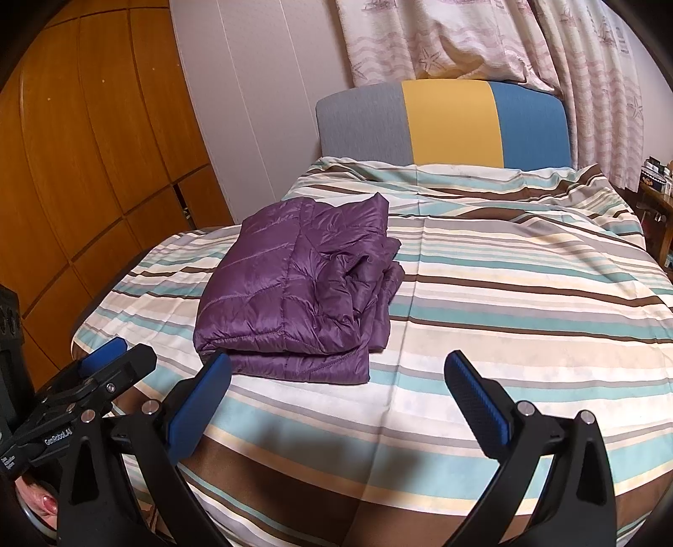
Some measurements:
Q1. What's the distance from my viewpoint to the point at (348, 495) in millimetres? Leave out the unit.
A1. 166

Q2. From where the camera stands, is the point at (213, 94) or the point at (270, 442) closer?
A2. point at (270, 442)

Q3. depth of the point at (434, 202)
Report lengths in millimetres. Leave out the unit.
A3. 571

